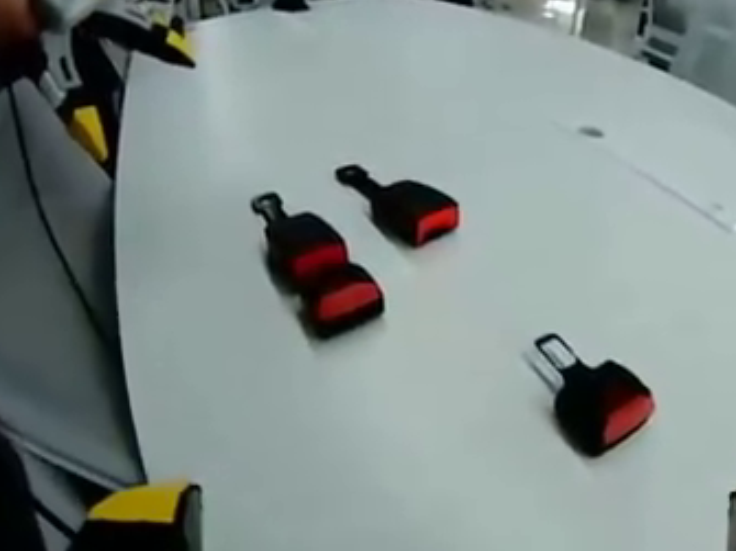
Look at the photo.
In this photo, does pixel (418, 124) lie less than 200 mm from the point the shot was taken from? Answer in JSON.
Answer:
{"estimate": false}
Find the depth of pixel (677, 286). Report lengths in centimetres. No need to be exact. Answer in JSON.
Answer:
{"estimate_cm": 34}
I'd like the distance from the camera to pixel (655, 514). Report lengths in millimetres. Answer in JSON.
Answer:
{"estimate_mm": 201}
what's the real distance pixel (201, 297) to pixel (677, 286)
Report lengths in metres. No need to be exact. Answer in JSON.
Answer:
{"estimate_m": 0.40}
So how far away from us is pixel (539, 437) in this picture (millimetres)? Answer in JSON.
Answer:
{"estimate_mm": 250}
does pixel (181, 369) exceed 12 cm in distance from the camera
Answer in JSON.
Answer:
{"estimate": true}
